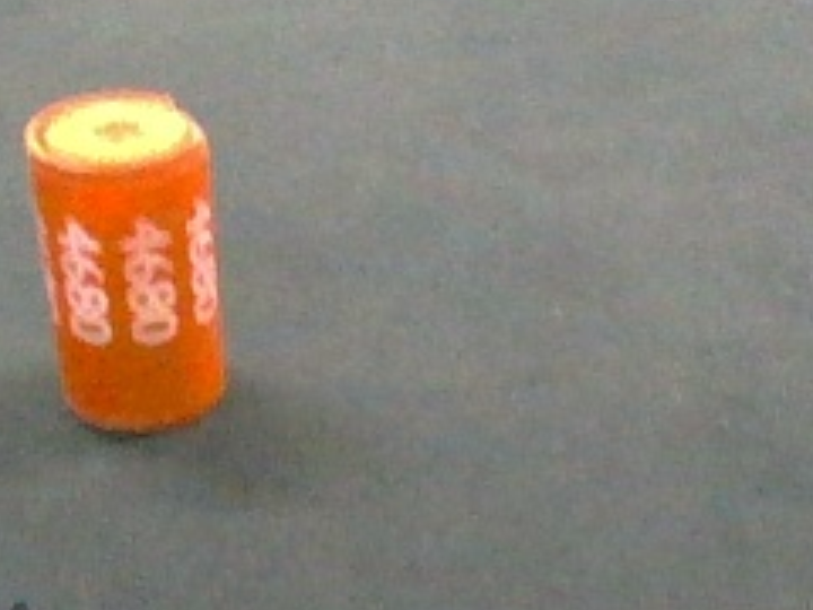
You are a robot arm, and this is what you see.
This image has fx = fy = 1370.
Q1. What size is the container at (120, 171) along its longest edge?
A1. My estimate is 0.089 meters.

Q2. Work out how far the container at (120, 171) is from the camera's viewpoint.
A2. Looks like 0.330 meters.

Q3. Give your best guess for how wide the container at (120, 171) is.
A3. That'd be about 0.043 meters.

